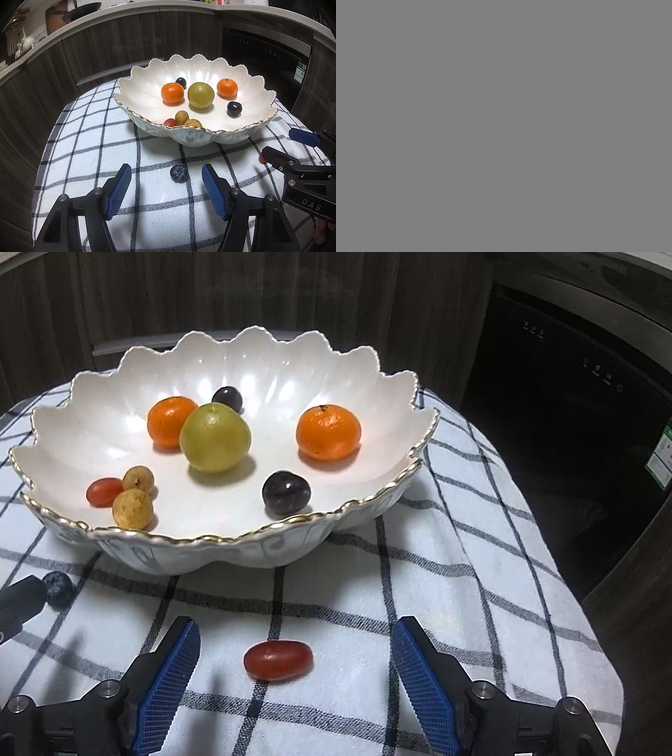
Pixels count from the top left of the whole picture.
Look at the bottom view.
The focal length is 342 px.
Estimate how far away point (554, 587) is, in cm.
17.2
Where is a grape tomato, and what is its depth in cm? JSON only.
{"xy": [278, 660], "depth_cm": 13.7}
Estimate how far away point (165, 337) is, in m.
0.696
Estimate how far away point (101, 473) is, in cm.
22.4
